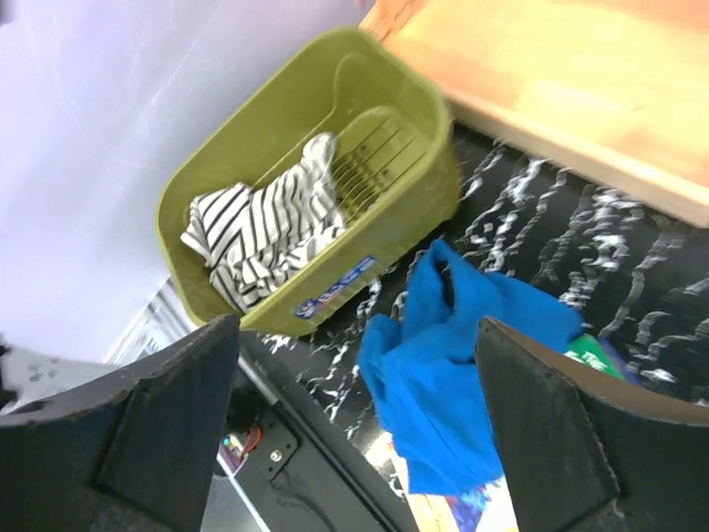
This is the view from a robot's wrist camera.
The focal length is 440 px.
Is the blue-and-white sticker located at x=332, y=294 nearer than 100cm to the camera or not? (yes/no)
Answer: yes
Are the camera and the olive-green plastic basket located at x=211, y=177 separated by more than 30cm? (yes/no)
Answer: yes
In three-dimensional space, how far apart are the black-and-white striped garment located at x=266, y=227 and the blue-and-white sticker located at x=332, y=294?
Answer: 13.9cm
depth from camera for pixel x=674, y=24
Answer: Maybe 53.0cm.
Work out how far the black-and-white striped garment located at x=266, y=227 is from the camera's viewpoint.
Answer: 59.7cm from the camera.
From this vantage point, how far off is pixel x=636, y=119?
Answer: It's about 51.6cm away.
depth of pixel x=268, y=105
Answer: It's roughly 60.6cm from the lens.
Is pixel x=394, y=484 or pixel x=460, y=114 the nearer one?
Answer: Pixel x=394, y=484.
